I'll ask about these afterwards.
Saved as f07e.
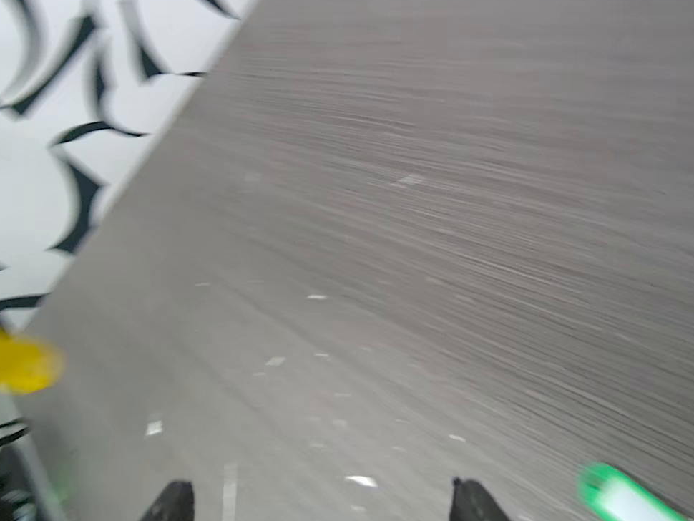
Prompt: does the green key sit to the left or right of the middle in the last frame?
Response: Right

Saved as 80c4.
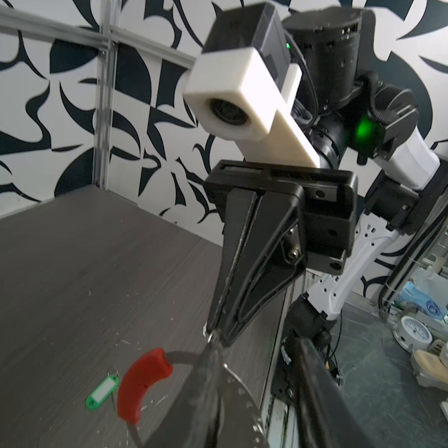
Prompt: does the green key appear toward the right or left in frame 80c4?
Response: Left

